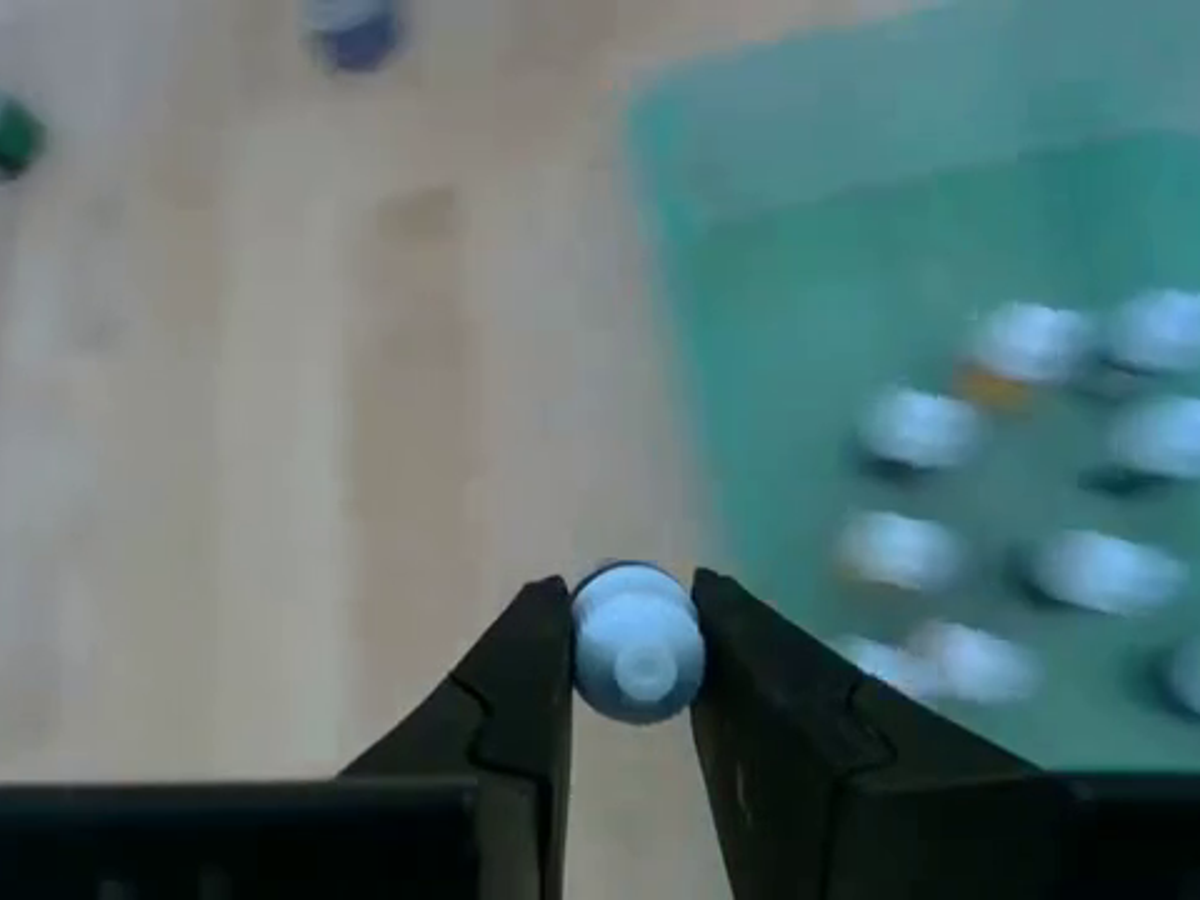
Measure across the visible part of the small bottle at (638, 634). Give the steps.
True size: about 1.9 cm
Edge pixels: (636, 560), (642, 723)
Size in the image = sqrt((642 - 636)^2 + (723 - 560)^2) = 163 px
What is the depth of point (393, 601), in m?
0.258
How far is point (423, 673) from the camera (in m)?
0.251
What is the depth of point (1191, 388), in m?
0.228
